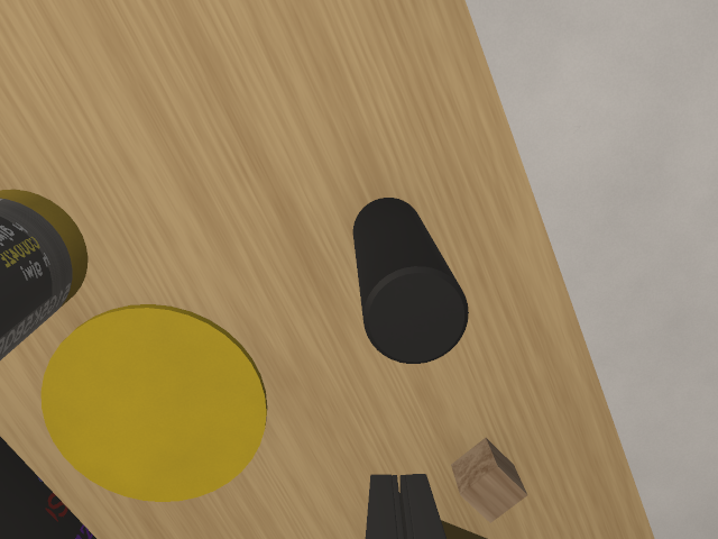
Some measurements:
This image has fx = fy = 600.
### In this picture, how far from the camera is the coaster at column 154, row 403?
[a] 25.0 centimeters
[b] 86.6 centimeters
[c] 13.4 centimeters
[d] 46.5 centimeters
[a]

### So is the cube at column 488, row 481 further from the camera than 40 centimeters, would you say?
[a] Yes
[b] No
[b]

### Please estimate how far the cube at column 488, row 481 lies from the coaster at column 154, row 403.
[a] 31.0 centimeters
[b] 21.1 centimeters
[c] 14.3 centimeters
[d] 9.7 centimeters
[c]

